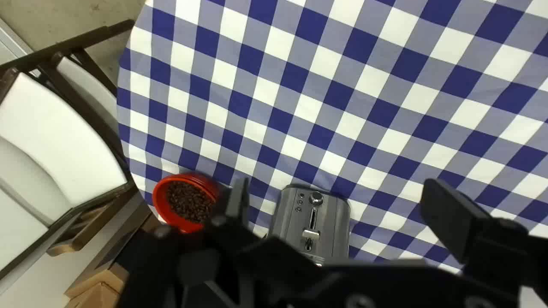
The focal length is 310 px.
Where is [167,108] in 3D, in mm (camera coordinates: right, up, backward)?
(-215, 92, -633)

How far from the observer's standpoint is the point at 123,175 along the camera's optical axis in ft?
3.326

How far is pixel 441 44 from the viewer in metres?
0.456

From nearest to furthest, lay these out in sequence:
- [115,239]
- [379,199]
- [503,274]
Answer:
[503,274], [379,199], [115,239]

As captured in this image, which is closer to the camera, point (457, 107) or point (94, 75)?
point (457, 107)

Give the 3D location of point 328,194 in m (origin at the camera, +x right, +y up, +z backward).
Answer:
(0.111, -0.081, -0.643)

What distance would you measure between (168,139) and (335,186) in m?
0.368

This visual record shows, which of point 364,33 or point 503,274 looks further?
point 364,33

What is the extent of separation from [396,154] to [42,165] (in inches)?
46.53

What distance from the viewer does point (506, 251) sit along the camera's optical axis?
0.305 ft

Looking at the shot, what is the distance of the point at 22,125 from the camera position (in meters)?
1.015

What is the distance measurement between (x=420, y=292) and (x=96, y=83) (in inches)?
45.61

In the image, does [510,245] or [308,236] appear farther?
[308,236]

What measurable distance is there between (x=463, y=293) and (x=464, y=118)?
1.679ft

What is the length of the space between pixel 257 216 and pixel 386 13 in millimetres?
488

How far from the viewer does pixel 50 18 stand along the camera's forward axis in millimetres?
1456

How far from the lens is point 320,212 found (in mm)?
584

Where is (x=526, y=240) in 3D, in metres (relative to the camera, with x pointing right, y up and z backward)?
(0.091, -0.031, -0.114)

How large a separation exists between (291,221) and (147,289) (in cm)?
49.6

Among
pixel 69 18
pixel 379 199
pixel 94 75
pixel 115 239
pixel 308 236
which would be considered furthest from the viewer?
pixel 69 18

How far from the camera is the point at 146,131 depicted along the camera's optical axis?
0.678m

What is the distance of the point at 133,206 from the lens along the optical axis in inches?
58.66

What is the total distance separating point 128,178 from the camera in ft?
3.360
